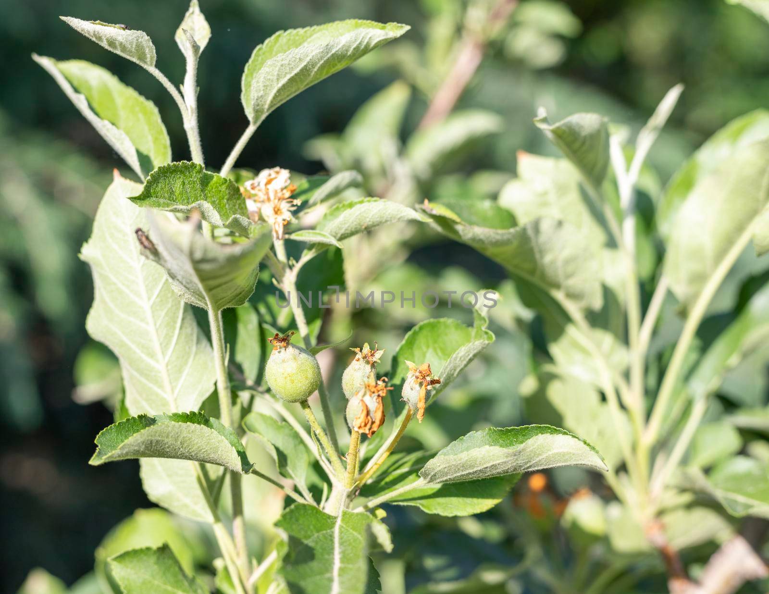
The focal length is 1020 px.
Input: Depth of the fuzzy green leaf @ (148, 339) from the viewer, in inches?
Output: 10 inches
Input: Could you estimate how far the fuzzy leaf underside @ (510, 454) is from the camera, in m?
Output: 0.23 metres
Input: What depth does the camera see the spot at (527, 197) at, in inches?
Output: 13 inches
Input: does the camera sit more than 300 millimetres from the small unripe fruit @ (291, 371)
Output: no
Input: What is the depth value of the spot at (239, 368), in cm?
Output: 28 centimetres
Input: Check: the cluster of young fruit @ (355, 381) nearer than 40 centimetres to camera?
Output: yes
